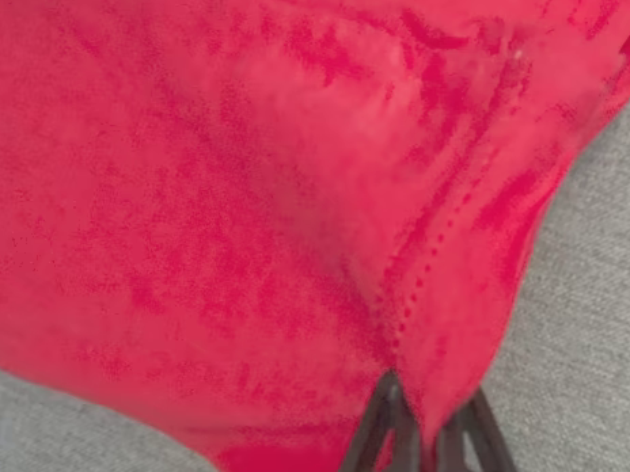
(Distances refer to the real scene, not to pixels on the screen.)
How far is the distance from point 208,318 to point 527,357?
0.068 m

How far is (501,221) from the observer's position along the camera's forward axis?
11.9 centimetres

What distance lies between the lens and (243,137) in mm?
144

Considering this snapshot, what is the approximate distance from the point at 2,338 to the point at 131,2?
8.2cm

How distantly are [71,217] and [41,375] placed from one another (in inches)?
1.44

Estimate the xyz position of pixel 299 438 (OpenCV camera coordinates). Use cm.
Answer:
(-0.3, 4.1, 13.4)

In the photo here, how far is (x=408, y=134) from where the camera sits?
129 millimetres

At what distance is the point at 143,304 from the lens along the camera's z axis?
15.1cm

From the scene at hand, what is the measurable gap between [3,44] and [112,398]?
8.8 cm

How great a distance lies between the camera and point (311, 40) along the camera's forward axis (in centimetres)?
14.2

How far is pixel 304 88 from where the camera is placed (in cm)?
13.8

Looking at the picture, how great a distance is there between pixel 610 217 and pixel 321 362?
6.7 cm

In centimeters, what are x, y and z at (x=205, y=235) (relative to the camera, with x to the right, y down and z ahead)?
(-2.3, 0.0, 14.9)

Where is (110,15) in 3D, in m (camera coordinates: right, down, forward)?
(-0.046, -0.049, 0.165)

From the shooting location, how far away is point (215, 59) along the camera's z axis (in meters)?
0.149

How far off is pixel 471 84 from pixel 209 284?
0.222 ft

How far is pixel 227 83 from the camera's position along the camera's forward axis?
14.6 centimetres

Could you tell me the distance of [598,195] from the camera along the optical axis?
0.446 feet
